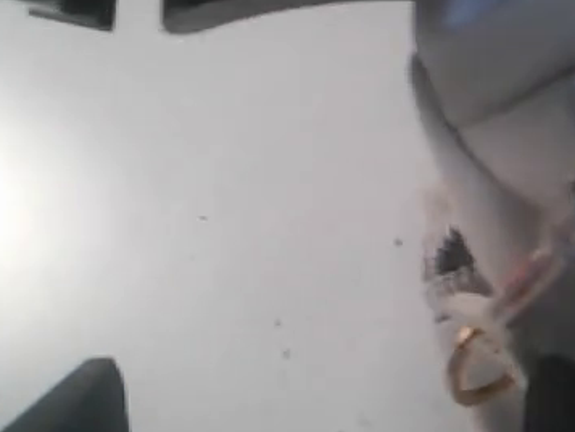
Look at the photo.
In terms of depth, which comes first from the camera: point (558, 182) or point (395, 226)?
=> point (558, 182)
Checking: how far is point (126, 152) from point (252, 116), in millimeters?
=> 64 millimeters
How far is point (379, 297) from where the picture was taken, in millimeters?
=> 249 millimeters
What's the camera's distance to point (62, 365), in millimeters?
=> 310 millimeters
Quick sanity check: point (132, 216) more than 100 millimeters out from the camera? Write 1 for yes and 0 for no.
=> 1
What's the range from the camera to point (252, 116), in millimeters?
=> 310 millimeters
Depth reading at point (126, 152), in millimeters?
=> 341 millimeters
